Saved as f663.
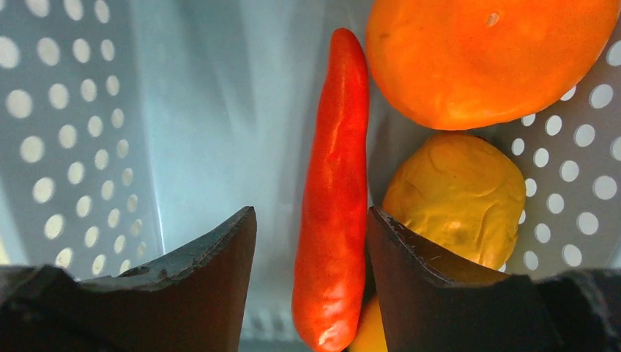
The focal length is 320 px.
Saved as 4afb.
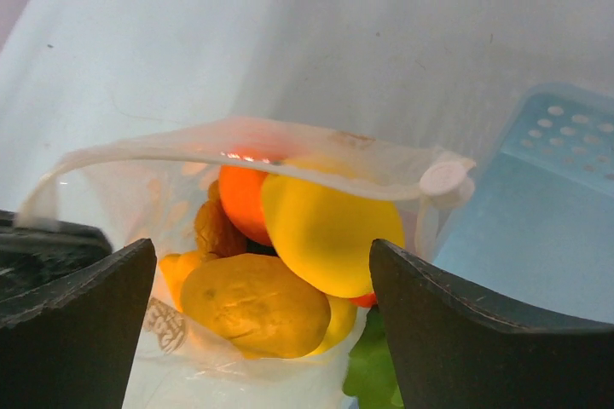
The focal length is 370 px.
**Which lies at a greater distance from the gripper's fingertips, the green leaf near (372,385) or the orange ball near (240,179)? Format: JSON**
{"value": "green leaf"}

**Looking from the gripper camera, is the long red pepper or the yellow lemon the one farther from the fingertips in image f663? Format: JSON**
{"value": "yellow lemon"}

